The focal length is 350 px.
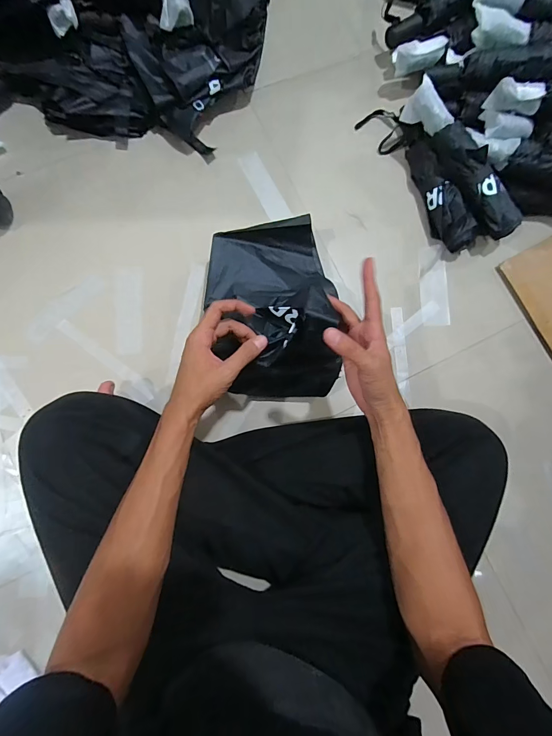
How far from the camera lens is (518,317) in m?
0.639

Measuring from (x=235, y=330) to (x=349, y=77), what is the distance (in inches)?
23.11

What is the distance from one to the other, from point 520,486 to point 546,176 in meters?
0.531

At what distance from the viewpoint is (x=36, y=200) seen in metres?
0.591

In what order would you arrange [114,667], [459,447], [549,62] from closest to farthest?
[114,667] < [459,447] < [549,62]

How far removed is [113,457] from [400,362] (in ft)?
1.520

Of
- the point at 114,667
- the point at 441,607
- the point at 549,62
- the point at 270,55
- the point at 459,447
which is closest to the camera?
the point at 114,667

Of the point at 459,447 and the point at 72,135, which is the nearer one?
the point at 459,447

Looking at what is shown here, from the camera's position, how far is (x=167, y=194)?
619 millimetres

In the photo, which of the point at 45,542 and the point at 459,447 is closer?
the point at 45,542

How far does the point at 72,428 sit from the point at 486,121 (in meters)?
0.779

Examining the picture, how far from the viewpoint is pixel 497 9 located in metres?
0.573

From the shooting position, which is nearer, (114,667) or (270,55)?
(114,667)

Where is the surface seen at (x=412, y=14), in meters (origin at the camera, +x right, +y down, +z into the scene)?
(0.245, -0.632, 0.632)

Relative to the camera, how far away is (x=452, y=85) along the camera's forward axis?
1.996 feet

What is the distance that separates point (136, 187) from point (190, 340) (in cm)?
38.5

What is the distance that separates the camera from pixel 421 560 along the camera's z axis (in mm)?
370

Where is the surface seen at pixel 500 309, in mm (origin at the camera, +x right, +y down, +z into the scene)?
(405, -105, 636)

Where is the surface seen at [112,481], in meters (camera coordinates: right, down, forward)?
(-0.171, 0.118, 0.368)

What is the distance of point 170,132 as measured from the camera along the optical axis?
0.610 meters

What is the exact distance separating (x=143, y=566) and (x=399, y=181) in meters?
0.712

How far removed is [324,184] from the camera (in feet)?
2.100

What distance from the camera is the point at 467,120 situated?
61.5cm
